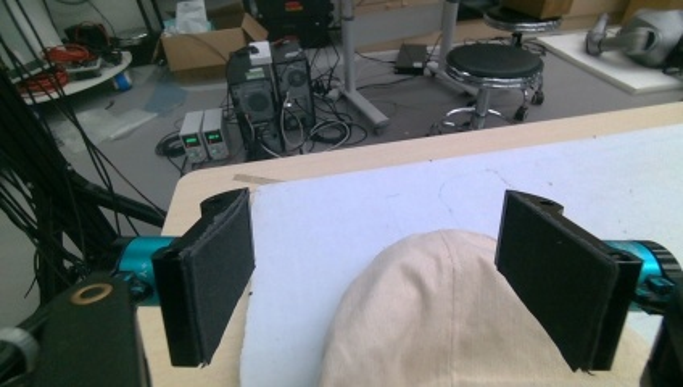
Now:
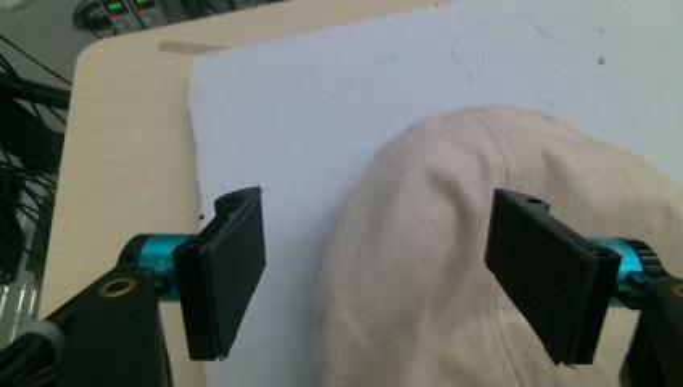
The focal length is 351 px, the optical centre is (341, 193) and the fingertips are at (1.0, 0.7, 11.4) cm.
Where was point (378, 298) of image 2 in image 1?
[361, 336]
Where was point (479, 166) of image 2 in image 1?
[435, 265]
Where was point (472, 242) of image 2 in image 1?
[430, 315]
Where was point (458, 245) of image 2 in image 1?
[420, 316]
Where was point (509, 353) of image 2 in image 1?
out of view
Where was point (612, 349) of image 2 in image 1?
out of view
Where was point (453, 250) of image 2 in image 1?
[417, 319]
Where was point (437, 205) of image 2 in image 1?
[406, 287]
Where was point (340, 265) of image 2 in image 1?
[341, 317]
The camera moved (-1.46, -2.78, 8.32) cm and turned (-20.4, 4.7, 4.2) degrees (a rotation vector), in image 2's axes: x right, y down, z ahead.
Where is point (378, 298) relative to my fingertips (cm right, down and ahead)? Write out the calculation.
Match in image 1: (361, 336)
Lens distortion: small
Corrected for the turn = (361, 336) rotated by (20.4, -4.7, -4.2) degrees = (337, 203)
Disparity in y = 203 - 298 = -95 px
Pixels from centre = 203 - 193 = 10 px
Depth = (focal length * move down - pixels from centre * move ahead) / disparity = (351 * (-2.78) - 10 * 8.32) / (-95) = (-975.78 - 83.2) / (-95) = -1058.98 / (-95) = 11.1 cm
Right of the camera = (x - centre x) * depth / focal length = (378 - 341) * 11.1 / 351 = 1.2 cm
Down from the camera = (y - centre y) * depth / focal length = (298 - 193) * 11.1 / 351 = 3.3 cm
From the fingertips = (right, down, depth) - fingertips = (1.2, 3.3, 11.1) - (1.0, 0.7, 11.4) = (0.2, 2.6, -0.3) cm
If I closed now, would that point be between the fingertips? no
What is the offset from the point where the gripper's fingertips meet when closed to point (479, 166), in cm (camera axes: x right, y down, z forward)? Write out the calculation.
Match in image 1: (435, 265)
Lens distortion: small
Corrected for the turn = (435, 265) rotated by (20.4, -4.7, -4.2) degrees = (404, 133)
Disparity in x = 404 - 479 = -75 px
Pixels from centre = 404 - 341 = 63 px
Depth = (focal length * move right - pixels from centre * move ahead) / disparity = (351 * (-1.46) - 63 * 8.32) / (-75) = (-512.46 - 524.16) / (-75) = -1036.62 / (-75) = 13.8 cm
Right of the camera = (x - centre x) * depth / focal length = (479 - 341) * 13.8 / 351 = 5.4 cm
Down from the camera = (y - centre y) * depth / focal length = (166 - 193) * 13.8 / 351 = -1.1 cm
From the fingertips = (right, down, depth) - fingertips = (5.4, -1.1, 13.8) - (1.0, 0.7, 11.4) = (4.4, -1.8, 2.4) cm
If I closed now, would that point be between the fingertips? no
